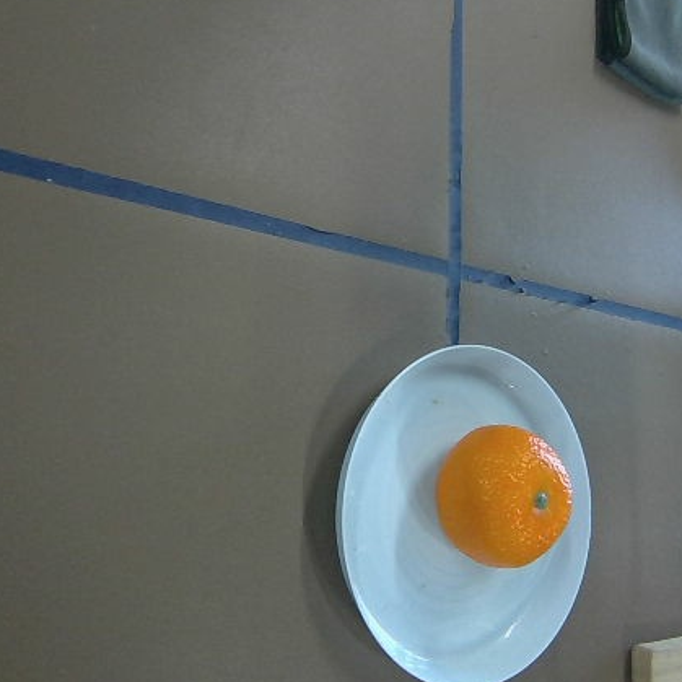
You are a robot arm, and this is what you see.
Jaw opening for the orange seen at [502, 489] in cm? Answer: about 7.3 centimetres
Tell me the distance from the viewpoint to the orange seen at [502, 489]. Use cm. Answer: about 39.8 centimetres
